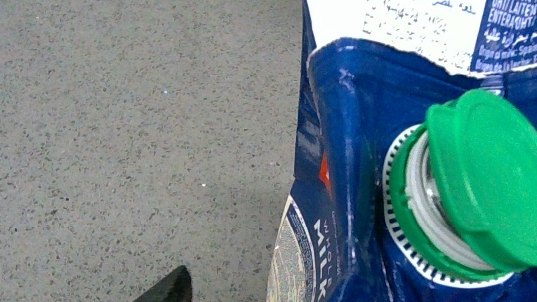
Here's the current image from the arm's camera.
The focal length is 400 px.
[INFO] Fingers up or down in cam image for the green cap: Up
[INFO] gripper move toward the carton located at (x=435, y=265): Right: 0.011 m, up: 0.026 m and back: 0.026 m
[INFO] fingertip-to-green cap lateral offset: Right: 0.018 m
